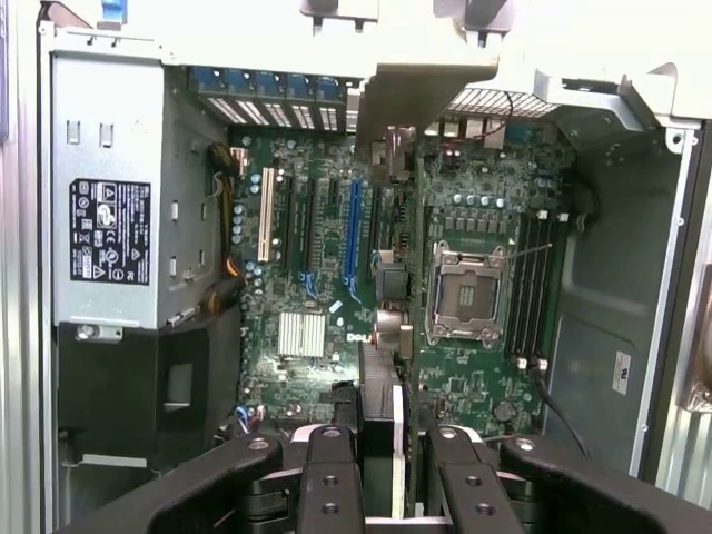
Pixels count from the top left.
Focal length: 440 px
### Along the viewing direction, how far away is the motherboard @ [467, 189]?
416 millimeters

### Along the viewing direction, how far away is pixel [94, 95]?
262 millimeters

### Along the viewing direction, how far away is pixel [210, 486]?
92 millimeters

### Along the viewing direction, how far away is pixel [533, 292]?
427 millimeters

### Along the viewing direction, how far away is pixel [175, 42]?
258 millimeters

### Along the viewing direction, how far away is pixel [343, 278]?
418 millimeters

